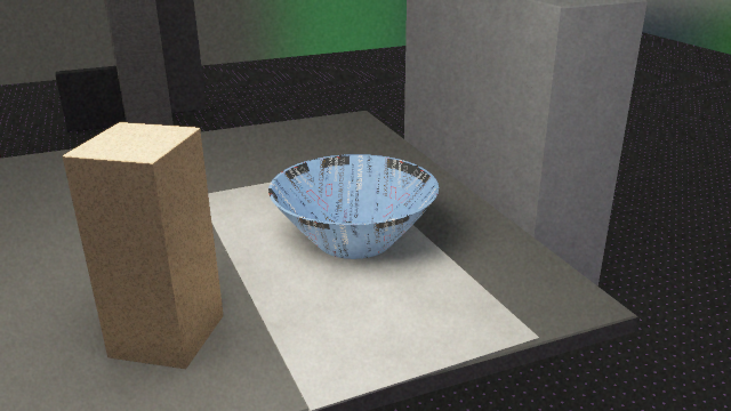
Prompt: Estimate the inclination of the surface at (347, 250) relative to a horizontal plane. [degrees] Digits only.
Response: 52

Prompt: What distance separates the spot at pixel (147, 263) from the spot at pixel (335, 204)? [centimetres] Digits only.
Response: 41

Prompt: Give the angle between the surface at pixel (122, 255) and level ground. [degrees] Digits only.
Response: 90

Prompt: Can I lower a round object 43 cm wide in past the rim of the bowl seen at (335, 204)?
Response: No

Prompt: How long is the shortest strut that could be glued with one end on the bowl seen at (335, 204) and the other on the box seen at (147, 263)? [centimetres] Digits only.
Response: 13

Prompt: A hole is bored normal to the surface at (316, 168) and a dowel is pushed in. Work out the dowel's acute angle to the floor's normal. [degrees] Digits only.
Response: 57

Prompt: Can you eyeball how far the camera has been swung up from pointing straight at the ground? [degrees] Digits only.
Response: 64

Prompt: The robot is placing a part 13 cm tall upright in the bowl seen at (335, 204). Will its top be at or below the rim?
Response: No

